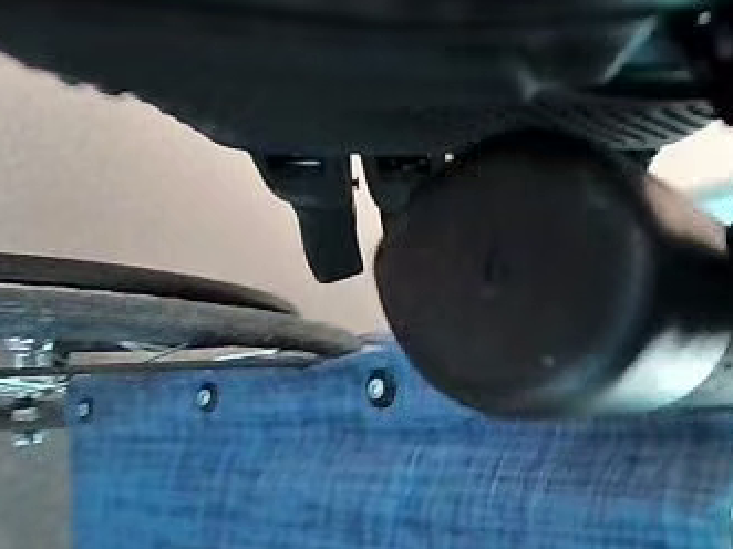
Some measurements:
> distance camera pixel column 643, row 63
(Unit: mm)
approx. 64 mm
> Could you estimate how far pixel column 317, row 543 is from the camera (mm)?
approx. 256 mm
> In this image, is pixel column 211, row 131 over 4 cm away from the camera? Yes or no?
yes
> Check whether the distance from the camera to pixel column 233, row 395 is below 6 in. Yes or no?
no
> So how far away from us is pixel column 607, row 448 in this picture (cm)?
approx. 18.8 cm
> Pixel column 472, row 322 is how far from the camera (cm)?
approx. 6.8 cm
